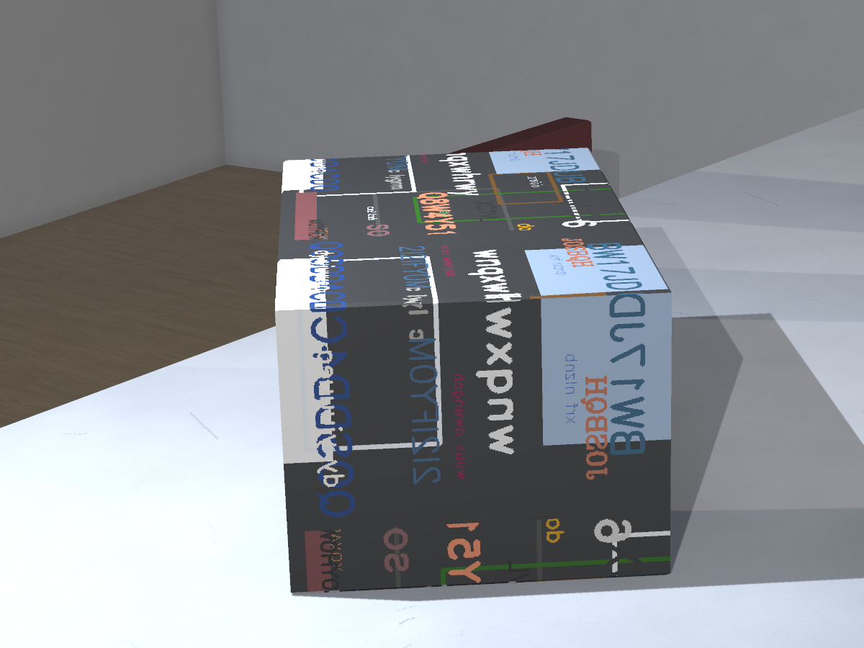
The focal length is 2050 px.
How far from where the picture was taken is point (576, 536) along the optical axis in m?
0.503

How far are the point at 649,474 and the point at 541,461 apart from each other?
0.027 metres

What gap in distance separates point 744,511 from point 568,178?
4.38 inches

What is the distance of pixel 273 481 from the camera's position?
574mm

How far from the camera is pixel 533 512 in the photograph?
1.640ft

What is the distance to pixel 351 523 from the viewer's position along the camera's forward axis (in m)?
0.498

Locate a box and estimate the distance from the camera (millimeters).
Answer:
(469, 374), 488 millimeters

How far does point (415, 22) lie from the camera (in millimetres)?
4423

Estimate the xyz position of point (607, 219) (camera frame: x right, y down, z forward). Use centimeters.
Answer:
(4.7, -2.8, 54.6)

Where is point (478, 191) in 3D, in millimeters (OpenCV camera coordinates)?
(13, -37, 579)

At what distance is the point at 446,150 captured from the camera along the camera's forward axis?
14.665ft

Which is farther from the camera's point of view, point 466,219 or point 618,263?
point 466,219

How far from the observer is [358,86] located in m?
4.557

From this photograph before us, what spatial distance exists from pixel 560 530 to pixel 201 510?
10.8cm

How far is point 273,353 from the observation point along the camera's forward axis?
0.681 m

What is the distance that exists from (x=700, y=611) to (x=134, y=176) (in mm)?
4177

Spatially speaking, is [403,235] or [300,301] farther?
[403,235]

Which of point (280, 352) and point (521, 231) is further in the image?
point (521, 231)
